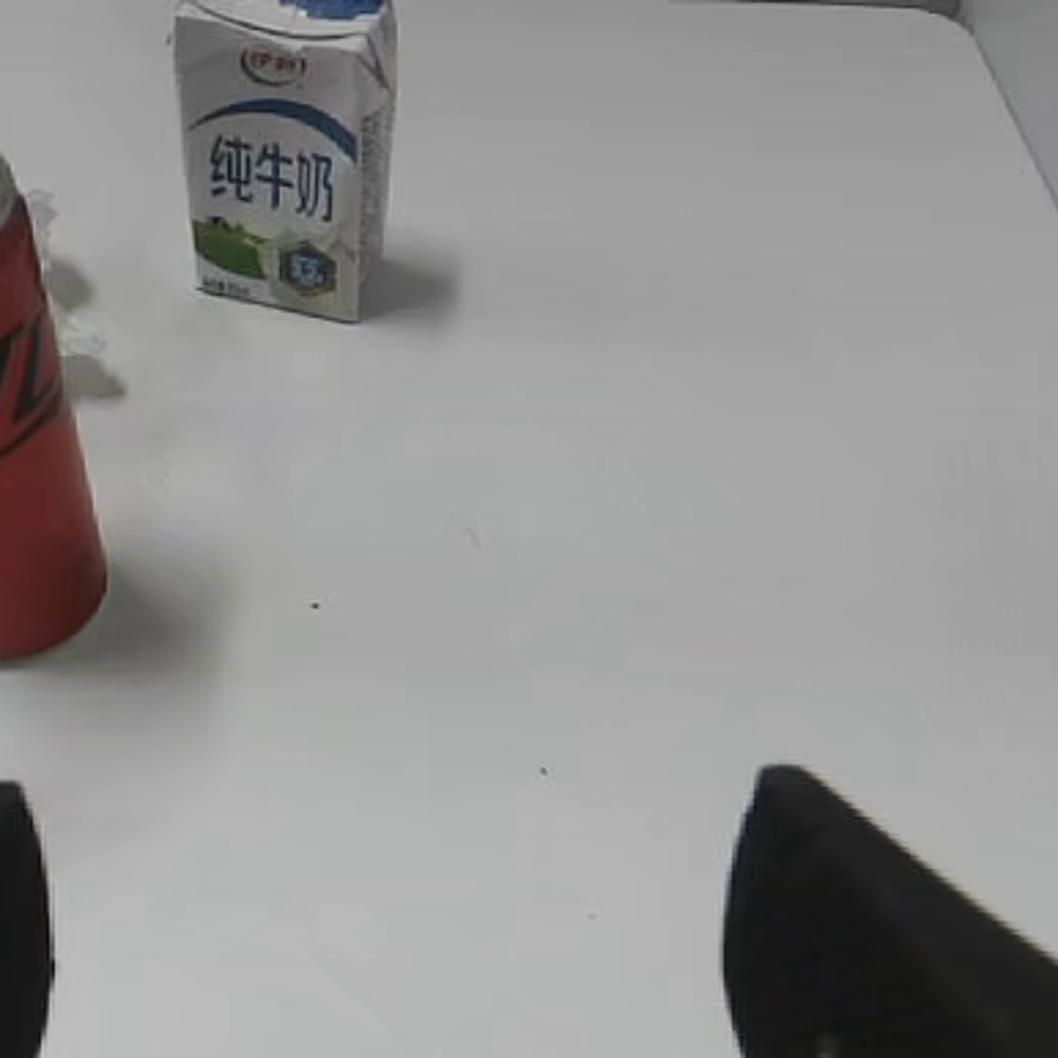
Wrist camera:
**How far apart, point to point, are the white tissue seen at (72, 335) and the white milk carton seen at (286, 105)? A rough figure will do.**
0.10 metres

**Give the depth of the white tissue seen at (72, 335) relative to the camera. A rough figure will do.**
0.45 metres

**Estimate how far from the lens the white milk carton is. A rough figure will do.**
0.43 metres

